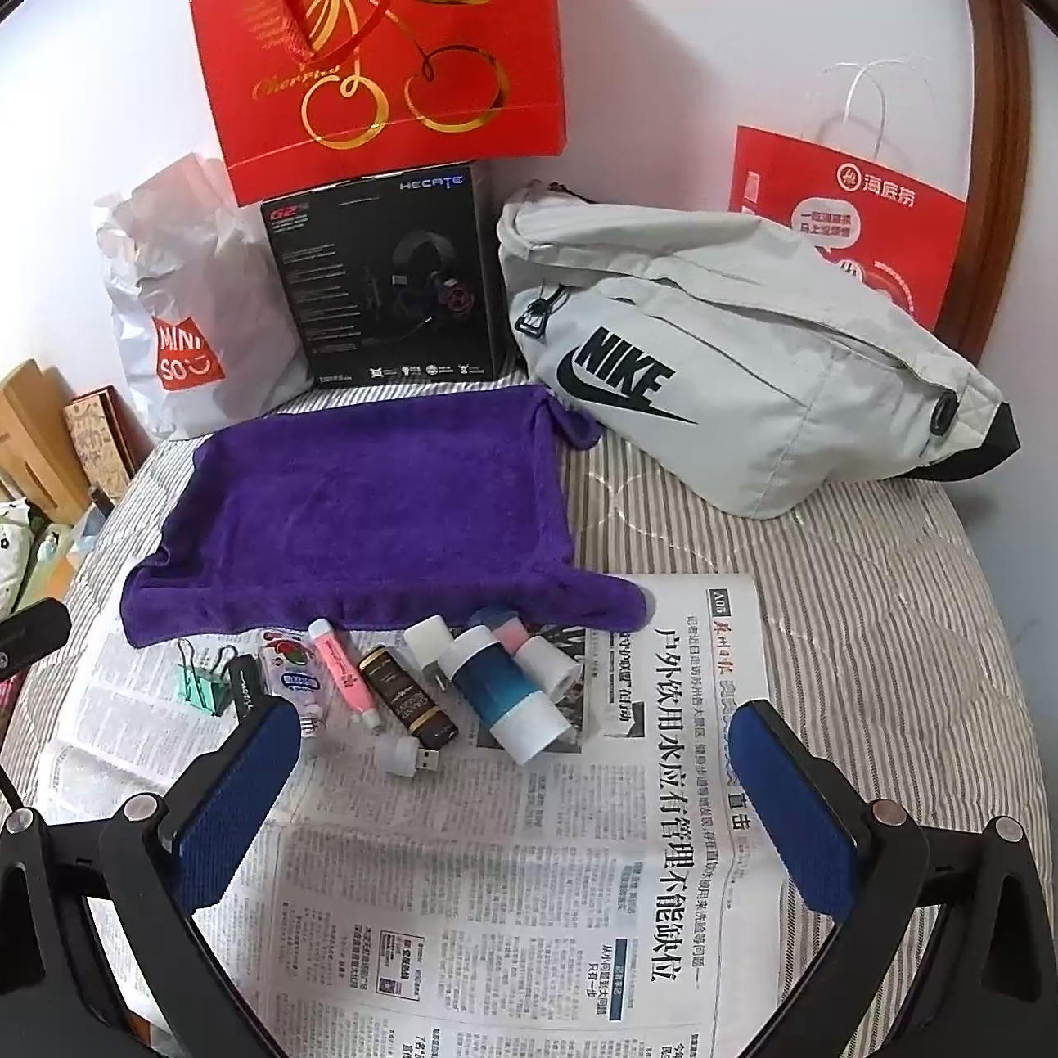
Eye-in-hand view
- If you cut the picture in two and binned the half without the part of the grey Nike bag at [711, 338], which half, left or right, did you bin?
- left
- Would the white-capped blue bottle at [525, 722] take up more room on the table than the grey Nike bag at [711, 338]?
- no
